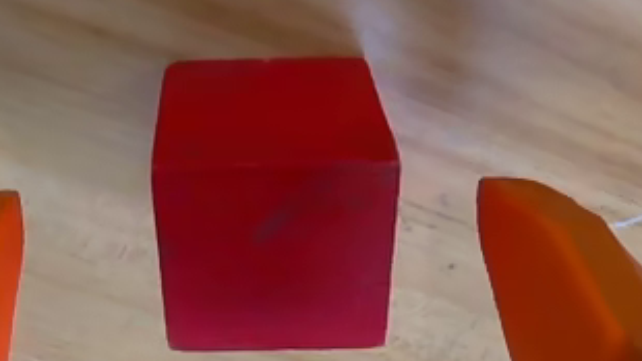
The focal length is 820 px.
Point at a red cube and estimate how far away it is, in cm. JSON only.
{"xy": [274, 204], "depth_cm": 13.1}
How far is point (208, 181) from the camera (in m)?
0.129
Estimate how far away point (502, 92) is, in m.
0.165
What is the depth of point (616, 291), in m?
0.103
